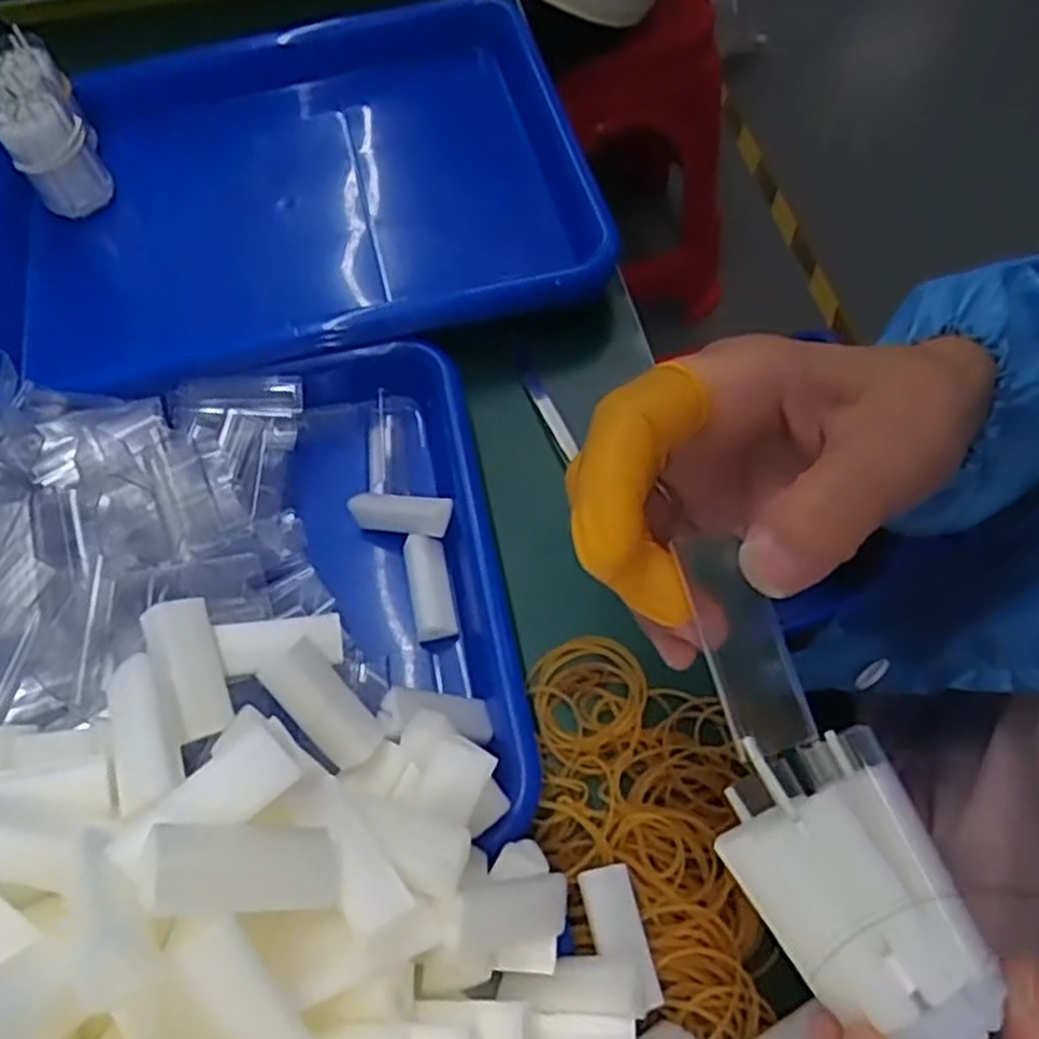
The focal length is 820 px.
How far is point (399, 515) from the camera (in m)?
0.36
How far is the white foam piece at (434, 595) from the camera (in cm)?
35.9
